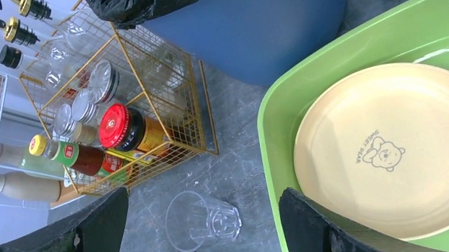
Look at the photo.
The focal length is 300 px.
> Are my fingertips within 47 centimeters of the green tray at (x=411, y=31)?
yes
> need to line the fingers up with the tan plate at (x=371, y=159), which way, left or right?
right
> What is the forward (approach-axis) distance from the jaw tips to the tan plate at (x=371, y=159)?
14 centimeters
